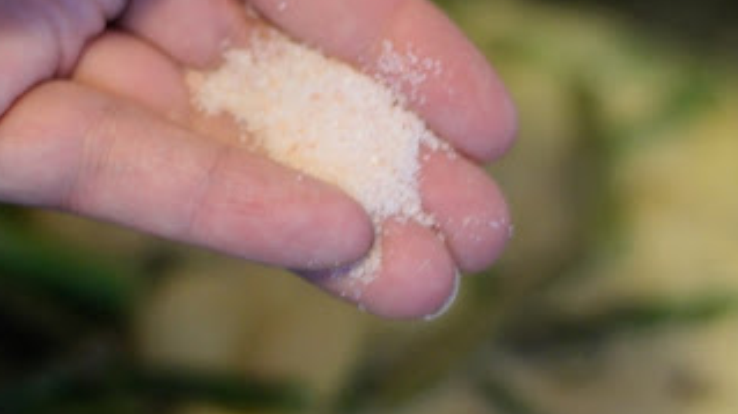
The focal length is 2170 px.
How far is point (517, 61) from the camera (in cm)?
47.3
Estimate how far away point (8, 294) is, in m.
0.414
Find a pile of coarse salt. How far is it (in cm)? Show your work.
Position in the image: (325, 126)
Opposite edges: (225, 54), (433, 220)
Apparent span = √((433 - 225)² + (220 - 54)²) = 266 px
Real span ≈ 4.0 cm
Distance from the camera = focal length × real span / apparent span = 2170 × 4.0 / 266 = 32.6 cm
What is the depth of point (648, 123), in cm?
46.6
